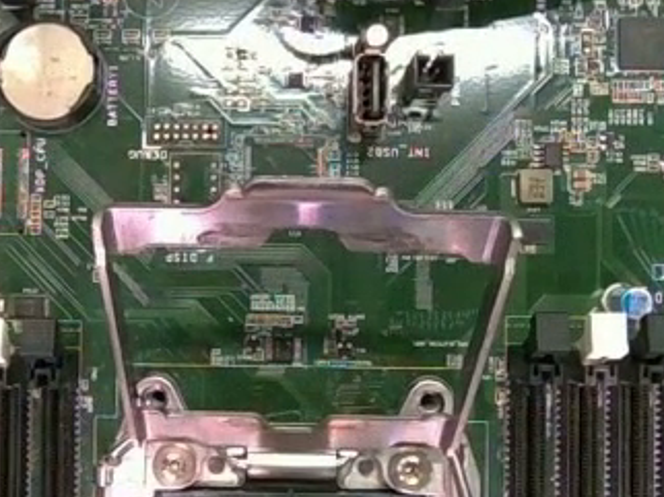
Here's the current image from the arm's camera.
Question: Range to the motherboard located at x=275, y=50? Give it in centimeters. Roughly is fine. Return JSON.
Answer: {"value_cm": 17}

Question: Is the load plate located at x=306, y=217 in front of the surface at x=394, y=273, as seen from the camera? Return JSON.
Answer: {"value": true}

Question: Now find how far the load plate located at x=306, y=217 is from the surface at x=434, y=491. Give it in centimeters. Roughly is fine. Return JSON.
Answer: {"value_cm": 7}

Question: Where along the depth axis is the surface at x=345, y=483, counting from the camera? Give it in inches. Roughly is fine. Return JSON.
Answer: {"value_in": 6}

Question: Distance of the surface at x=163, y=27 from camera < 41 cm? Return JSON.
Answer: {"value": true}

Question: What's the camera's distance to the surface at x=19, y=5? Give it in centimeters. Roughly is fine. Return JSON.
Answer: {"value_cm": 17}

